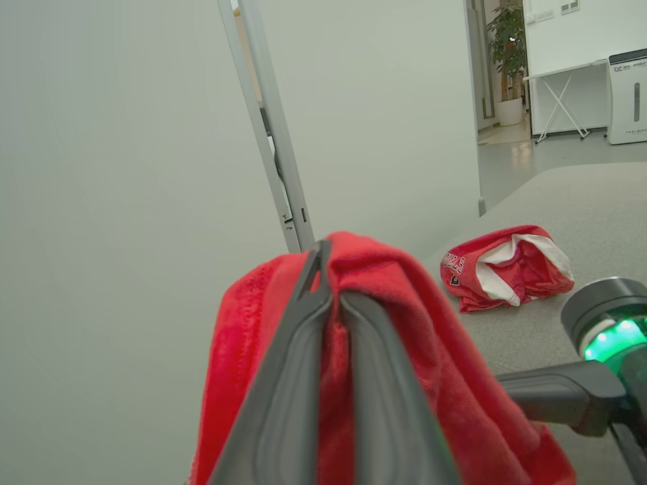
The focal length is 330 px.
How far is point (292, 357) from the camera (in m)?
0.067
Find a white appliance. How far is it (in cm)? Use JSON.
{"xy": [636, 68], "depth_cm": 252.7}
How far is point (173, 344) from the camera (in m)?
0.614
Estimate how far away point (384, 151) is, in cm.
98.0
